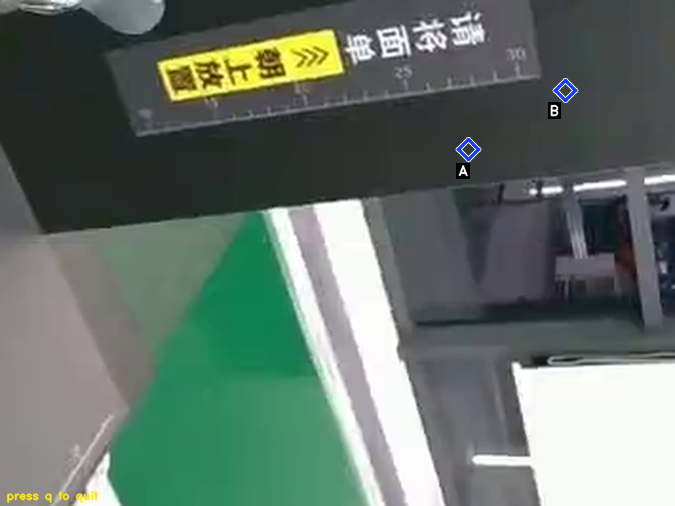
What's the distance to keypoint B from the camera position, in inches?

13.8

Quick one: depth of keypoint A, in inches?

14.9

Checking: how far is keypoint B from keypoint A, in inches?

2.0

